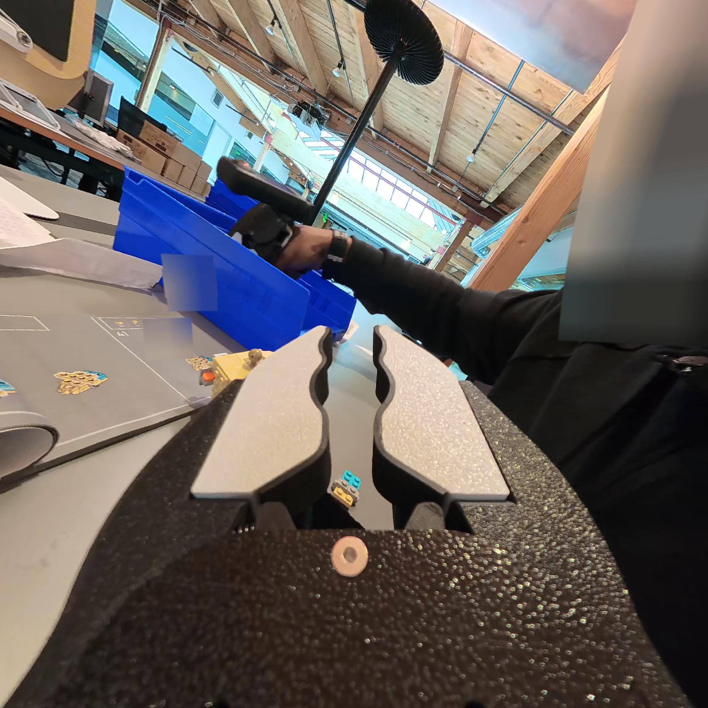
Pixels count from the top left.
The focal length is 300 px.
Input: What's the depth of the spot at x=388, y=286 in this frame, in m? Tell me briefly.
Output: That's 0.50 meters.
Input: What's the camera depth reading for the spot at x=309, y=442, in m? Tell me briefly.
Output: The depth is 0.07 meters.
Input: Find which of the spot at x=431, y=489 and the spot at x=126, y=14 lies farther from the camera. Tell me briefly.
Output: The spot at x=126, y=14 lies farther out.
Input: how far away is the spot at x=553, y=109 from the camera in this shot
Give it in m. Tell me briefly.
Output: The camera is 3.14 meters from the spot at x=553, y=109.
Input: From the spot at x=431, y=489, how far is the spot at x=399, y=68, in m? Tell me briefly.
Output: Close to 1.97 meters.
